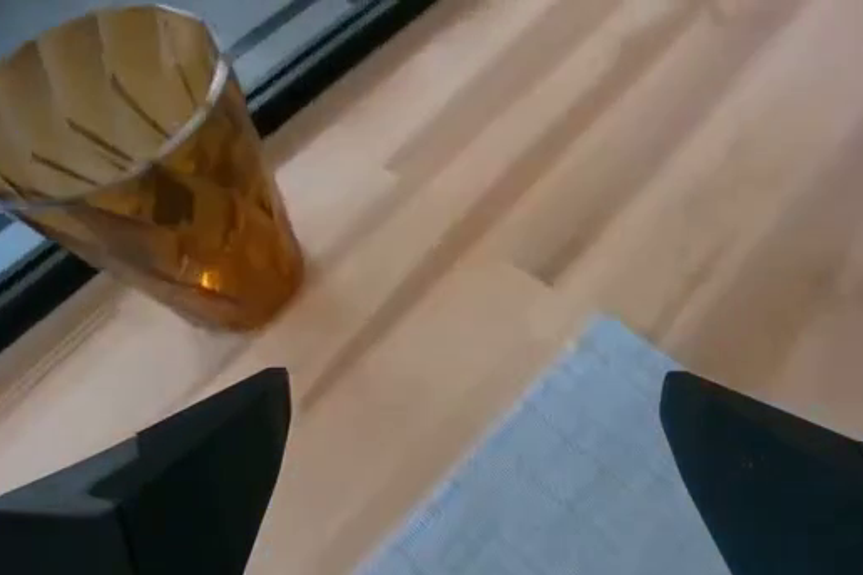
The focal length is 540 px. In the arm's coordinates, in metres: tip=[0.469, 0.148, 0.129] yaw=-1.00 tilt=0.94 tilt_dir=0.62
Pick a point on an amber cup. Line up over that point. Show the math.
Amber cup: pixel (104, 136)
Spot straight below the gripper: (486, 525)
Offset right in the image ≈ -0.142 m
Offset up in the image ≈ 0.127 m
Image right, in the arm's axes = (cos(yaw), sin(yaw)) = (cos(-1.00), sin(-1.00)) = (0.540, -0.841)
Image up, in the arm's axes = (-sin(yaw), cos(yaw)) = (0.841, 0.540)
Move = offset right * image right + offset up * image up = -0.142 * (0.540, -0.841) + 0.127 * (0.841, 0.540) = (0.030, 0.188) m
Target = tip + move = (0.469, 0.148) + (0.030, 0.188) = (0.499, 0.336) m
Length of the move = sqrt(0.030^2 + 0.188^2) = 0.190 m
Lined up before the move (within 0.02 m)? 0.190 >= 0.02, so no
